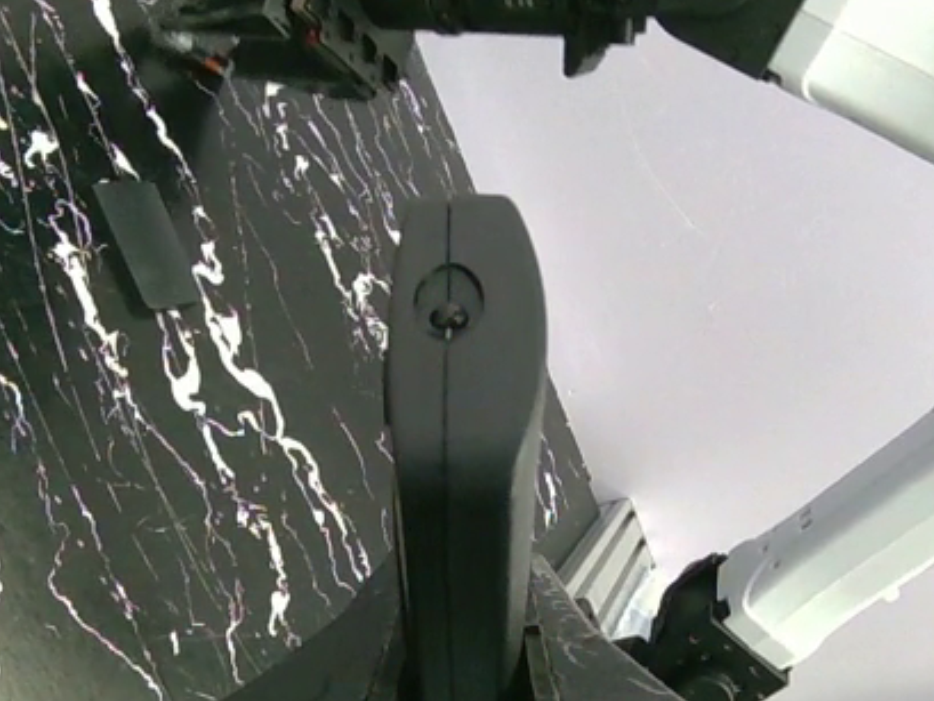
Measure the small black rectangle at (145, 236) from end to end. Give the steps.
True span ~ 5.8 cm
Edges: (121, 181), (176, 307)
Span in pixels = sqrt((176 - 121)**2 + (307 - 181)**2) = 137 px
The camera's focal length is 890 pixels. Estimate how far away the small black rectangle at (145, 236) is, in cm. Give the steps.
Distance from the camera = focal length * true span / span in pixels = 890 * 5.8 / 137 = 37.7 cm
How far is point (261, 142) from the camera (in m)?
0.488
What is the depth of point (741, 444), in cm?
82.0
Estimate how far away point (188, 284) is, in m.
0.399
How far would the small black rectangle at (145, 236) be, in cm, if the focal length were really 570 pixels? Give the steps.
Distance from the camera = focal length * true span / span in pixels = 570 * 5.8 / 137 = 24.1 cm
